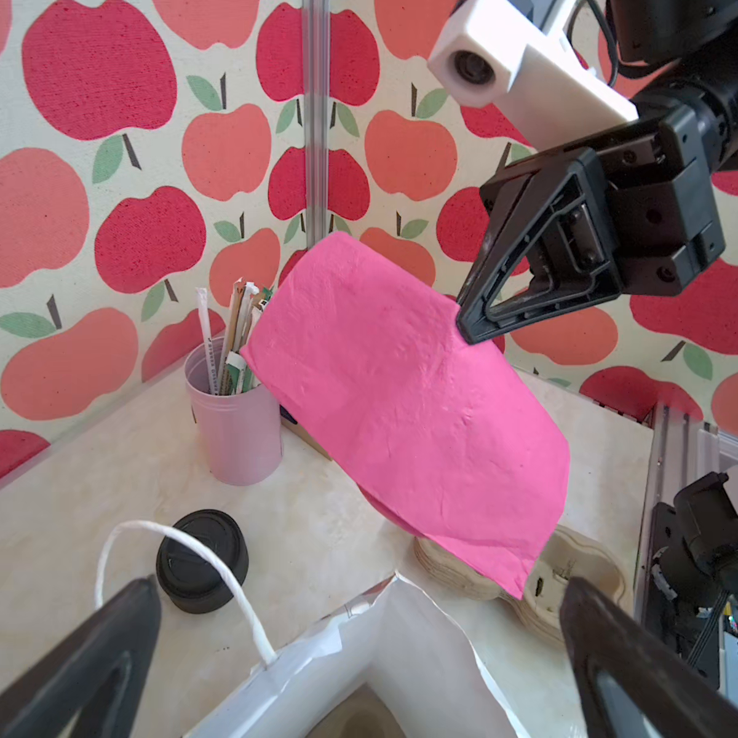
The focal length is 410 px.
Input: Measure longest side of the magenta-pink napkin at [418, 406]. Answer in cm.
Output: About 18 cm
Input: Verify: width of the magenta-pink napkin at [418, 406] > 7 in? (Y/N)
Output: N
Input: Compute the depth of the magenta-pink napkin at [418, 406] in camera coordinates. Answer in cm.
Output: About 20 cm
